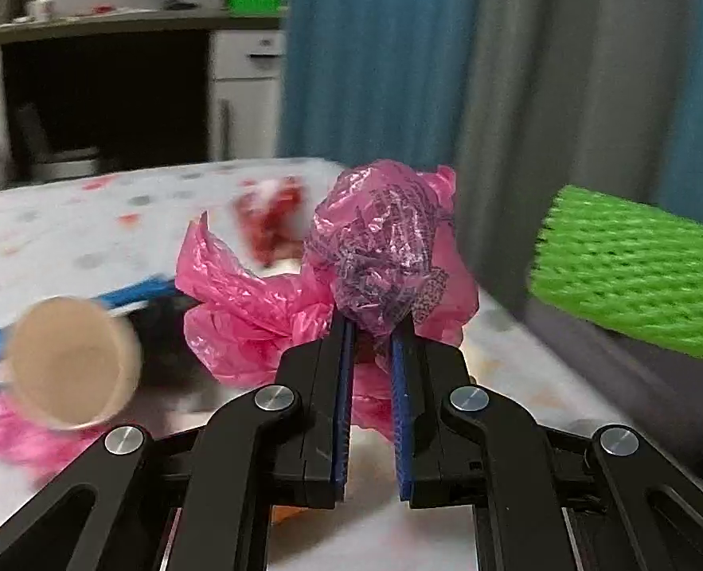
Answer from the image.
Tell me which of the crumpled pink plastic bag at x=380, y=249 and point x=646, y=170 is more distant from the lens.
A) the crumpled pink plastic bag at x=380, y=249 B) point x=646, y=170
B
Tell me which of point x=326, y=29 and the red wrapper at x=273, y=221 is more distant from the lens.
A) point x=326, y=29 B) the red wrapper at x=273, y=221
A
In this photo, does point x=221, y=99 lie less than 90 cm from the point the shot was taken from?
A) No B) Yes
A
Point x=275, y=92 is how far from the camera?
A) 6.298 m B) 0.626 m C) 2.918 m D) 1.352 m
D
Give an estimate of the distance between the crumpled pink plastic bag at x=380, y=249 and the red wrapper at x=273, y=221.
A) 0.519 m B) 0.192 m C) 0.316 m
C
